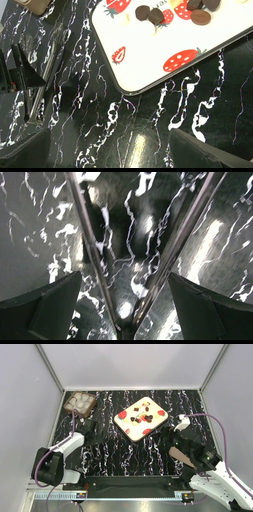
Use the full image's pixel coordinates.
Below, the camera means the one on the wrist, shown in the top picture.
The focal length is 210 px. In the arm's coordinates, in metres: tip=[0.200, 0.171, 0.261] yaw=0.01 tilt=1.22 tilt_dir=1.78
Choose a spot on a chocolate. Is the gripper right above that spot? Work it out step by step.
Chocolate: at (201, 17)
Going straight down, the gripper lands at: (180, 154)
Error right in the image ≈ 0.067 m
Error up in the image ≈ 0.237 m
Image right, in the arm's axes = (cos(yaw), sin(yaw)) = (cos(0.01), sin(0.01)) = (1.000, 0.010)
Image up, in the arm's axes = (-sin(yaw), cos(yaw)) = (-0.010, 1.000)
Move = error right × image right + error up × image up = 0.067 × (1.000, 0.010) + 0.237 × (-0.010, 1.000) = (0.065, 0.238) m
Target = tip + move = (0.200, 0.171) + (0.065, 0.238) = (0.265, 0.409) m
Distance to move = √(0.065² + 0.238²) = 0.247 m
Lined up (within 0.02 m)? 0.247 ≥ 0.02, so no
